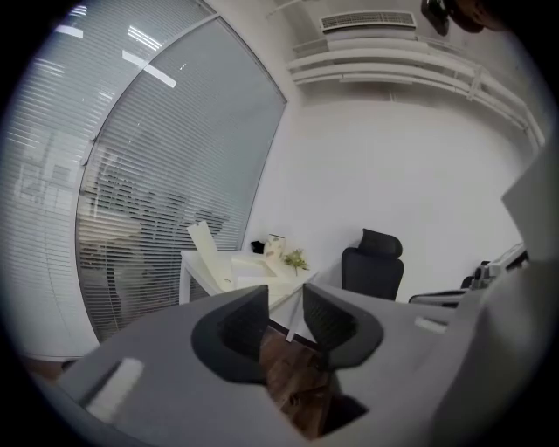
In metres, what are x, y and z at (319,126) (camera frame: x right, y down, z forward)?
(0.421, -1.072, 1.241)

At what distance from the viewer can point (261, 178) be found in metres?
1.12

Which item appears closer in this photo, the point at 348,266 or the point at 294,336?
the point at 348,266

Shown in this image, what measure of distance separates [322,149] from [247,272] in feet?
4.15

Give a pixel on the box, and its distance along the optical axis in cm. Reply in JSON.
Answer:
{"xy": [230, 267], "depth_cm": 62.6}

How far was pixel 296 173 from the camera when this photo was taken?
126.6cm

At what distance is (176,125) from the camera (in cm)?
49.4

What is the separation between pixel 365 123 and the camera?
1.00 m

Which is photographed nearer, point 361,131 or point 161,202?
point 161,202

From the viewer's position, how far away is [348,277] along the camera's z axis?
72.2cm

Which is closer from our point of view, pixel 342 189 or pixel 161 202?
pixel 161 202

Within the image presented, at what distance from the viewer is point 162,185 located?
53.5 cm

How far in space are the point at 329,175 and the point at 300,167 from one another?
12.63 inches

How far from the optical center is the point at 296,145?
1.33 m

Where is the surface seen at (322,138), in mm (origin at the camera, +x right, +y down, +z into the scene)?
(429, -874, 1197)

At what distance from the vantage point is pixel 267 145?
3.628 ft

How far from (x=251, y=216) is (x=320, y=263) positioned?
2.316 ft

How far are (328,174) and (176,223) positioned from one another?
1218 mm
